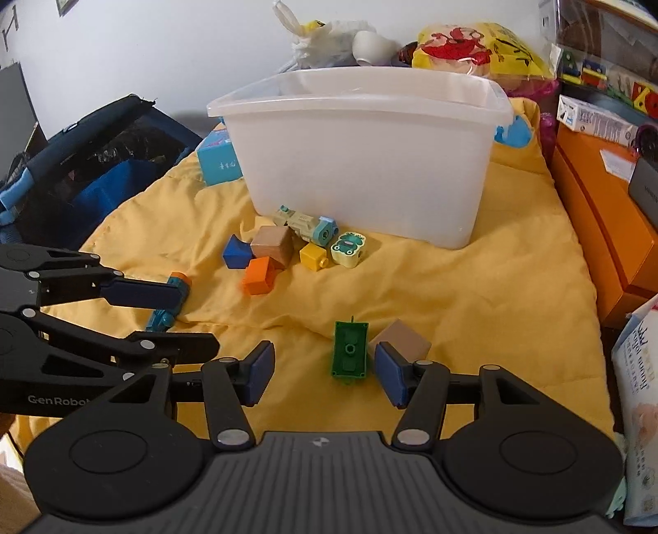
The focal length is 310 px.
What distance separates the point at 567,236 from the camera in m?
0.25

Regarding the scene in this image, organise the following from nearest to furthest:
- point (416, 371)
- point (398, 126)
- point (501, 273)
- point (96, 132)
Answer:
point (416, 371), point (398, 126), point (501, 273), point (96, 132)

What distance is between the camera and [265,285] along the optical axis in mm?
254

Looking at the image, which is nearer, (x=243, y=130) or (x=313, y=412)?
(x=313, y=412)

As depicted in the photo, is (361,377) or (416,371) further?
(361,377)

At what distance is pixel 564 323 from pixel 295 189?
0.27 m

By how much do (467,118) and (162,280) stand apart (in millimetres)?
303

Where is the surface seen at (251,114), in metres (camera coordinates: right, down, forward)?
(-0.066, -0.143, 0.240)

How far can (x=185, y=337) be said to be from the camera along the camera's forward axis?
0.15 m

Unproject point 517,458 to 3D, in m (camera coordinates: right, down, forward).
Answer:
(0.038, 0.036, 0.044)

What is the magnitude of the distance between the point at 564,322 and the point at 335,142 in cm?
23.7

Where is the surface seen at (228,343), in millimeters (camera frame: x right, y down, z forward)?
(-76, 53, 226)

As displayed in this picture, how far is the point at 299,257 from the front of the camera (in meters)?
0.29

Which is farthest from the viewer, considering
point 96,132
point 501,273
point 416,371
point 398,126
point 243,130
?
point 96,132

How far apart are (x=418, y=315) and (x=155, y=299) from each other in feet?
0.61

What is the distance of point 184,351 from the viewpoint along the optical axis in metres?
0.15

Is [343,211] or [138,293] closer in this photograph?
[138,293]

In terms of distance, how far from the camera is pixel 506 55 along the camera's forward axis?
0.33 metres

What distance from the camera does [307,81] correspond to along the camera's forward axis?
0.35 meters

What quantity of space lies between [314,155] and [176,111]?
1.01 m

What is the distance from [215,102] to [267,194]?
0.374 feet

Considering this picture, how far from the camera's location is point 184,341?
0.485ft

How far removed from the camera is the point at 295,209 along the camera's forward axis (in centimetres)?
31.4
